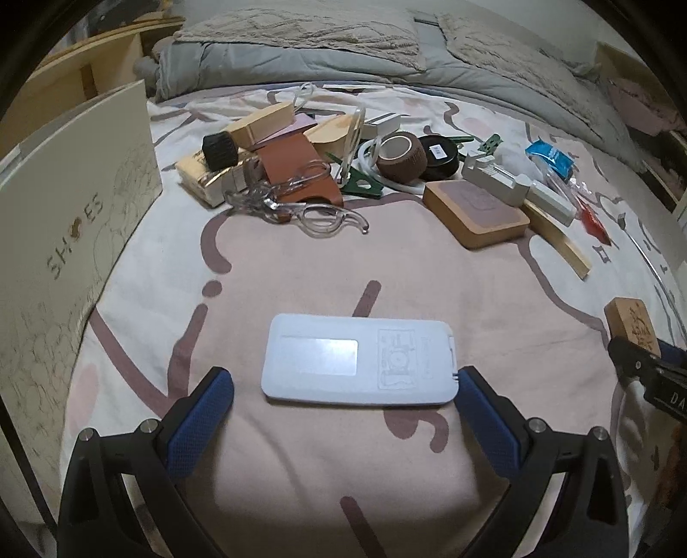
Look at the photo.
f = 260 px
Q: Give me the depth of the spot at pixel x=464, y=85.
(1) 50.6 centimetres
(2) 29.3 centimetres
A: (1) 50.6 centimetres
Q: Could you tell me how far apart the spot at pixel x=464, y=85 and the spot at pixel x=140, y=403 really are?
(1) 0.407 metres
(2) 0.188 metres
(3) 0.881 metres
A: (3) 0.881 metres
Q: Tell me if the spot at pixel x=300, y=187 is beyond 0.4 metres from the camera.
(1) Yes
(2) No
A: (2) No
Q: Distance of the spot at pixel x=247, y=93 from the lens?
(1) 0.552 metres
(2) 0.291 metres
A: (2) 0.291 metres
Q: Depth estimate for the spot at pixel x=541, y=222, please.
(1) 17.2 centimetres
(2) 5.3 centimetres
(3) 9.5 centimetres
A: (1) 17.2 centimetres
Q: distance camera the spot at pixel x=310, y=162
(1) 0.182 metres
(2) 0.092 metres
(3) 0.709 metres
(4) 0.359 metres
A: (1) 0.182 metres
